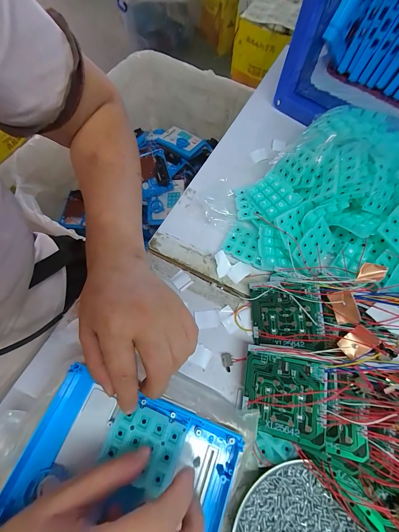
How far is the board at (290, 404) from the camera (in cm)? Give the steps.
Endpoints: (249, 349), (323, 447)
Physical span: about 11.3 cm
Apparent span = sqrt((323 - 249)^2 + (447 - 349)^2) = 123 px
Focal length: about 250 px
Depth = focal length * physical span / apparent span = 250 * 11.3 / 123 = 23.0 cm
